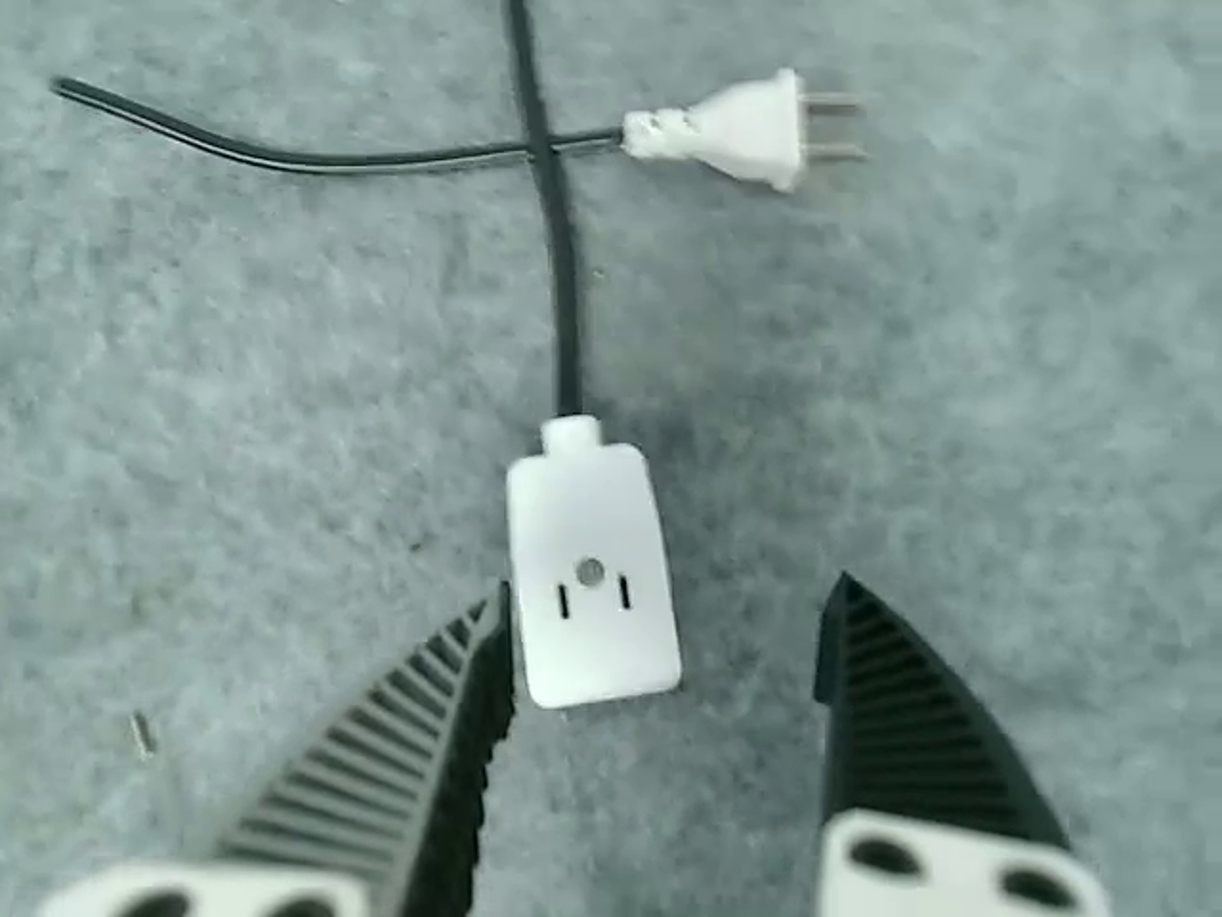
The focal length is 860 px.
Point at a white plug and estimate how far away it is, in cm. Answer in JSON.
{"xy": [587, 553], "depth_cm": 17.0}
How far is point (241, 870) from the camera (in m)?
0.07
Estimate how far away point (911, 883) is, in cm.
7.1
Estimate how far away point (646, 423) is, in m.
0.20
